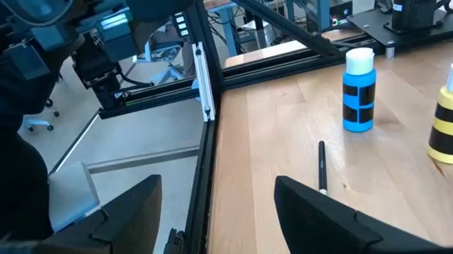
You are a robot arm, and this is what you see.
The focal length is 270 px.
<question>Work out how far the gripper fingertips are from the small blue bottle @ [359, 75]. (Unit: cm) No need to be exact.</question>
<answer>That's about 28 cm.</answer>
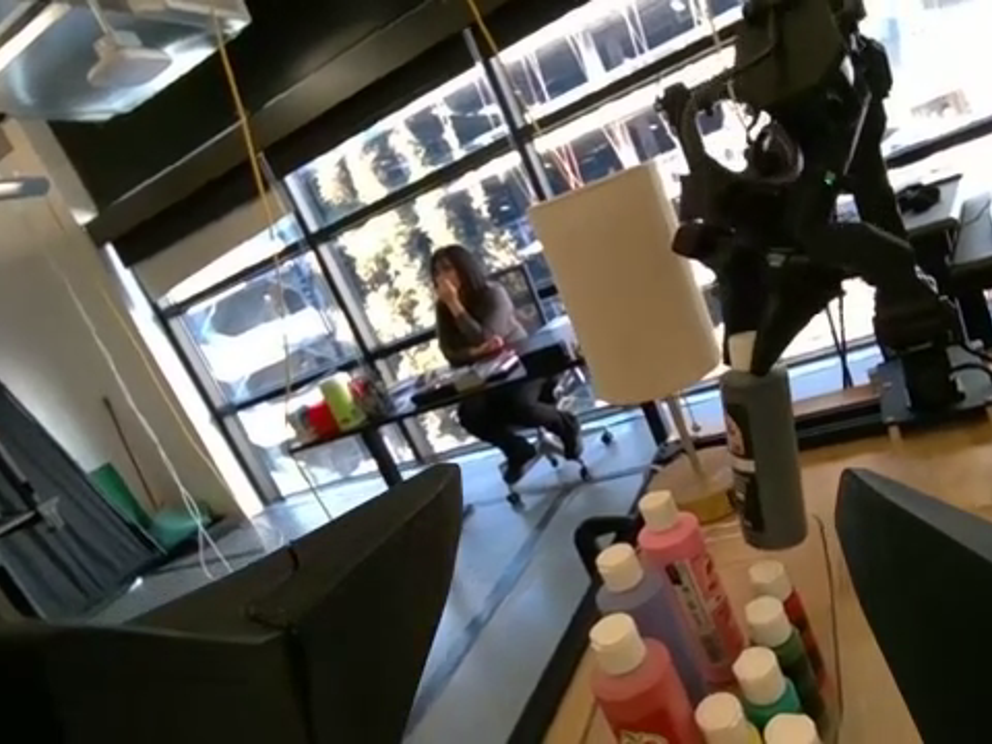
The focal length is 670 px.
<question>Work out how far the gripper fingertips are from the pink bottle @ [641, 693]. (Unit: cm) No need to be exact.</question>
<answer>That's about 31 cm.</answer>
